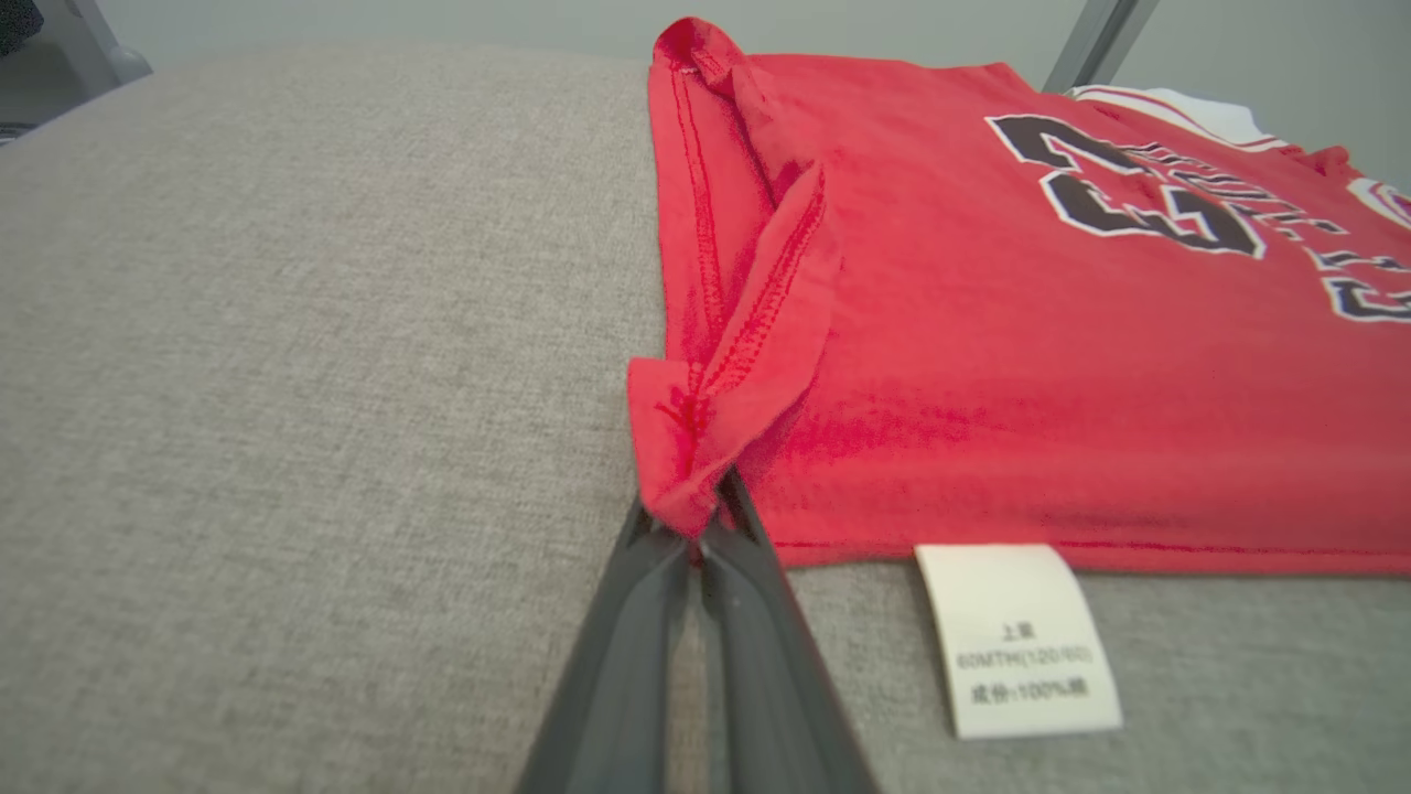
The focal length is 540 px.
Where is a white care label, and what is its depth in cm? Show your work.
Position in the image: (1020, 641)
Endpoints: (999, 543), (1041, 735)
Size in pixels = √((1041 - 999)² + (735 - 543)²) = 197 px
Real size ≈ 3.3 cm
Distance = focal length × real size / size in pixels = 540 × 3.3 / 197 = 9.0 cm
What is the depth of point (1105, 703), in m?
0.088
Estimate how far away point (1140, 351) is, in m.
0.137
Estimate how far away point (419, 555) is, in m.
0.097
